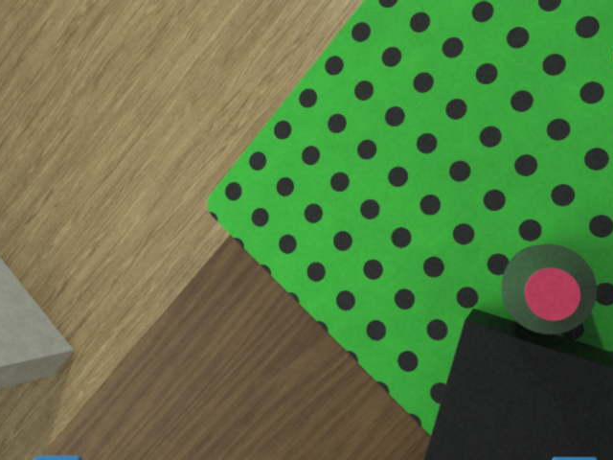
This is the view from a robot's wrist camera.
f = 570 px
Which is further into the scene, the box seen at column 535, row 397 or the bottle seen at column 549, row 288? box
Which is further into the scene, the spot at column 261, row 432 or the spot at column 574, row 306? spot at column 261, row 432
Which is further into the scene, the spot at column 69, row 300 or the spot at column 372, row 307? spot at column 69, row 300
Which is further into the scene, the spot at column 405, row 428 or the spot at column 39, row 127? spot at column 39, row 127
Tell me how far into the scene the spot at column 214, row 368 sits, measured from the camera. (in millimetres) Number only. 580
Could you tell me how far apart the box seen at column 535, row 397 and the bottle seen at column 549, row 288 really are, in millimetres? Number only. 107
